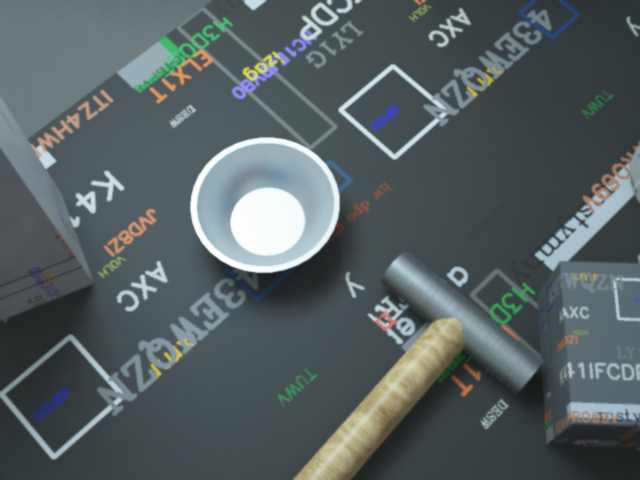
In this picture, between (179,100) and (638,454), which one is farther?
(179,100)

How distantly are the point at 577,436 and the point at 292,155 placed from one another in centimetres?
25.4

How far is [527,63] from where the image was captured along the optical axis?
2.126 feet

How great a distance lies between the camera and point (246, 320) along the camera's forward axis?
570mm

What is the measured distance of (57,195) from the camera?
57.5 centimetres

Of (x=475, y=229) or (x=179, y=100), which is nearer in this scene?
(x=475, y=229)

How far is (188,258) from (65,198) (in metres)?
0.10

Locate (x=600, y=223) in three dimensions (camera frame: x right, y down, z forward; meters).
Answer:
(0.191, -0.011, 0.596)

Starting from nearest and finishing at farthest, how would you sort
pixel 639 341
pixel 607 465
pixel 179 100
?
1. pixel 639 341
2. pixel 607 465
3. pixel 179 100

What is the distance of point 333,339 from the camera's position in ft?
1.85

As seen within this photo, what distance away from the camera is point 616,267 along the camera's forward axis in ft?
1.70

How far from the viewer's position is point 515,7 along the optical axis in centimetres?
66.8

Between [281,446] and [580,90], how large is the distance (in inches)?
13.17

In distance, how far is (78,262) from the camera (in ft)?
1.79

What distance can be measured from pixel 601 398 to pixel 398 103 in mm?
259

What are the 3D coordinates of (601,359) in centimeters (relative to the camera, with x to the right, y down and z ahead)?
(16.0, 6.8, 49.5)

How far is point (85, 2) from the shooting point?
5.438ft

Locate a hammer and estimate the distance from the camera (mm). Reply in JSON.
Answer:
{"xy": [421, 366], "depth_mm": 531}
